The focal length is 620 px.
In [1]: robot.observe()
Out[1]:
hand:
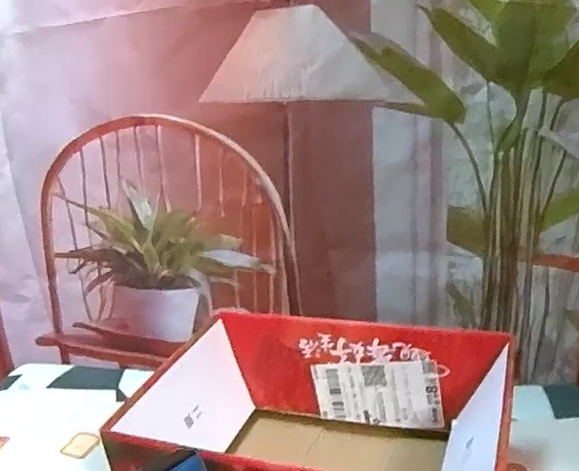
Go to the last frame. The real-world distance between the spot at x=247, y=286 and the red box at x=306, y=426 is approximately 28.3cm.
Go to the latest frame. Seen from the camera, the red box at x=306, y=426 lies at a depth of 64.8cm.
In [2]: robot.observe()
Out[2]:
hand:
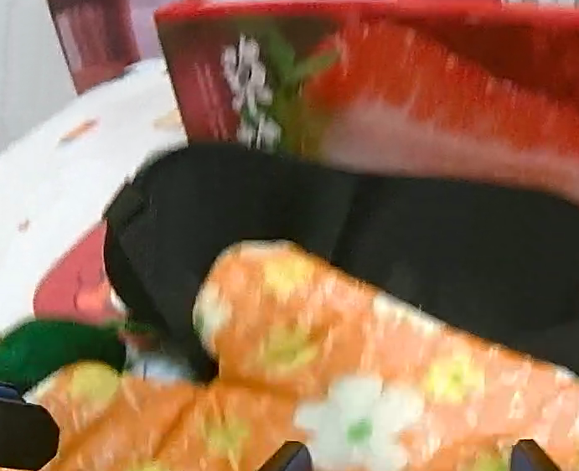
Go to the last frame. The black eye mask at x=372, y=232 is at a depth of 23.9cm.
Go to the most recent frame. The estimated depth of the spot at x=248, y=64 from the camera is 28.8cm.
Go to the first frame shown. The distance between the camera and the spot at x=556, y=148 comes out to 71.7cm.
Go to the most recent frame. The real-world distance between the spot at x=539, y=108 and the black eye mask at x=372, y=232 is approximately 7.8cm.
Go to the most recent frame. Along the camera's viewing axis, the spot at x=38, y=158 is 55.1cm out.
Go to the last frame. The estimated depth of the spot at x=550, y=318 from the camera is 19.7cm.
